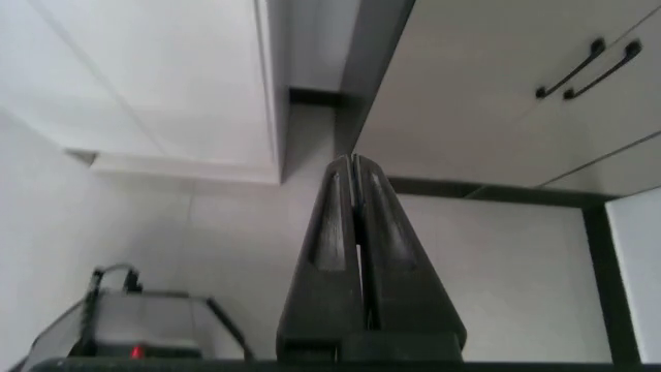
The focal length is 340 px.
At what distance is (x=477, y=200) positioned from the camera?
1151 mm

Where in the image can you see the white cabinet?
(155,71)

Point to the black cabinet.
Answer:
[496,93]

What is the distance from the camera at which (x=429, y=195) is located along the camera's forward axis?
3.687ft

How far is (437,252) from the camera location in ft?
3.492
